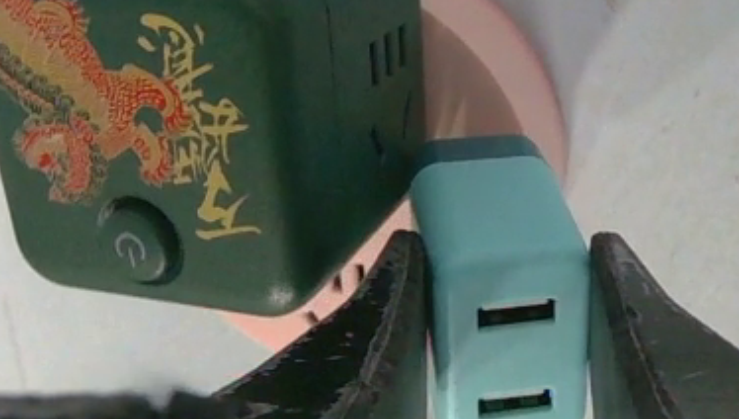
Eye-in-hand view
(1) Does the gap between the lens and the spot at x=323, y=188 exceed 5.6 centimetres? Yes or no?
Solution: yes
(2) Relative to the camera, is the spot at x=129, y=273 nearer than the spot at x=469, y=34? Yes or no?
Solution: yes
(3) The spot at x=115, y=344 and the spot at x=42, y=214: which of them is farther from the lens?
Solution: the spot at x=115, y=344
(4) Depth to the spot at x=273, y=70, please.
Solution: 12.1 centimetres
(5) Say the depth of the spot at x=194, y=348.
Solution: 27.4 centimetres
